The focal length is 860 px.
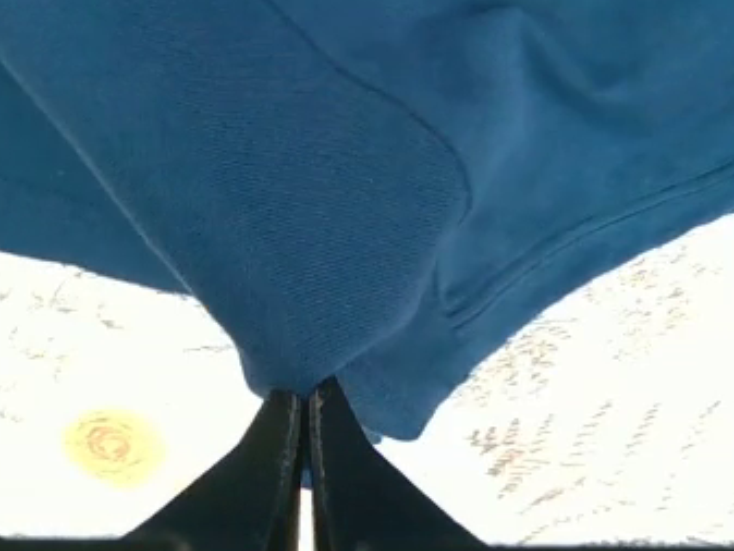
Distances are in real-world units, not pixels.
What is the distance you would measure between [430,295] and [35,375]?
129mm

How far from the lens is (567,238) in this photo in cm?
25.3

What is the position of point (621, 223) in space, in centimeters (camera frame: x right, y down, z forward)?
(7.3, -1.5, 25.2)

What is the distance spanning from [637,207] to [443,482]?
12.2 centimetres

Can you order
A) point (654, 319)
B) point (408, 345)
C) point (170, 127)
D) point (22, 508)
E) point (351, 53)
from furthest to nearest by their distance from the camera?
point (22, 508), point (654, 319), point (408, 345), point (351, 53), point (170, 127)

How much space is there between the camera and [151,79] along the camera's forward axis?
0.188 metres

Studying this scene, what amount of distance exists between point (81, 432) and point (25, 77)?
5.42 inches

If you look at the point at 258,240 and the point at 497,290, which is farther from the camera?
the point at 497,290

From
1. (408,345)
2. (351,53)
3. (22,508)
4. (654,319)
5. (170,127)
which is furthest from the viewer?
(22,508)

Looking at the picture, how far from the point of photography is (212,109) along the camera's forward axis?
0.191 metres

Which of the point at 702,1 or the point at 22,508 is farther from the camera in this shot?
the point at 22,508

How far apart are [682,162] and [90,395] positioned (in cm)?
19.5

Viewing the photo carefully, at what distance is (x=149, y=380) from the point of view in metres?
0.274

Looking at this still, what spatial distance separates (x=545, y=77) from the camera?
0.738 ft

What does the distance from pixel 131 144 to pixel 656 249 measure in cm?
16.0

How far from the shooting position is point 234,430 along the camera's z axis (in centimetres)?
28.8

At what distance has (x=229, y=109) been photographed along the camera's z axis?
192 mm

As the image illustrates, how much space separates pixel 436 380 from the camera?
0.888 feet

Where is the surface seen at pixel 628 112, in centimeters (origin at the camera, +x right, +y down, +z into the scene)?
(7.0, -4.4, 23.3)

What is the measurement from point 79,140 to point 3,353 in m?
0.104

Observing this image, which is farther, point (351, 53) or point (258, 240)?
point (351, 53)

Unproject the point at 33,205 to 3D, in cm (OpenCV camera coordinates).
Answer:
(-9.2, -1.9, 23.0)

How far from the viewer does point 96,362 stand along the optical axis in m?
0.268
